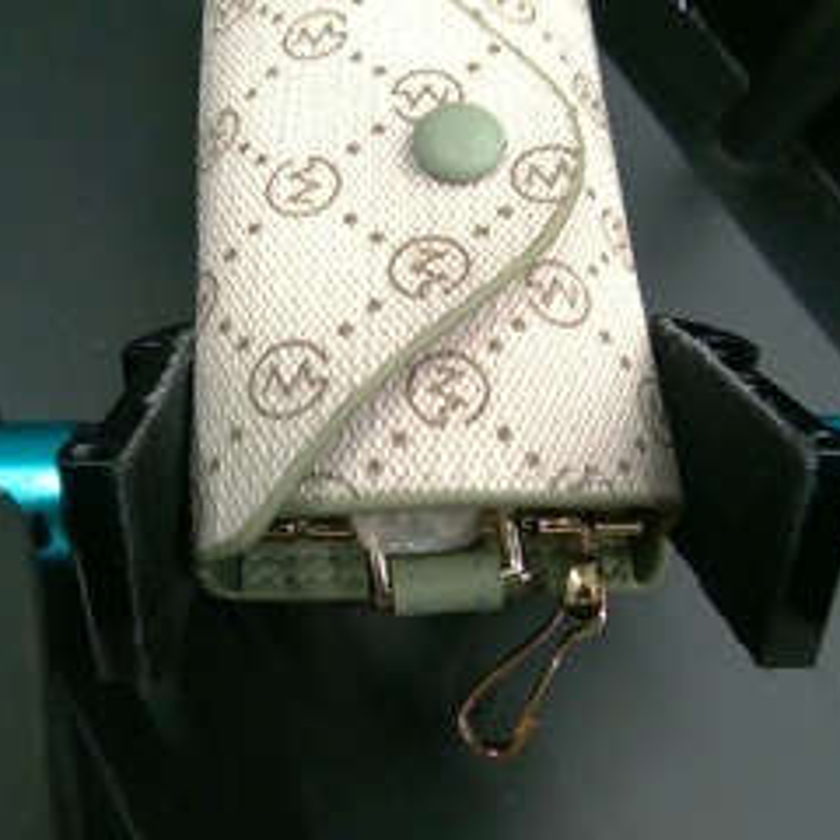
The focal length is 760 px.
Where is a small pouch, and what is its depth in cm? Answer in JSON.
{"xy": [435, 460], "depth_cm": 7.6}
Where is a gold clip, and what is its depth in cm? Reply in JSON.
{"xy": [586, 600], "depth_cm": 8.4}
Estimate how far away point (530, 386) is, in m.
0.079
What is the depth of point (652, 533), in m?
0.085
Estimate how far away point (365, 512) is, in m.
0.076
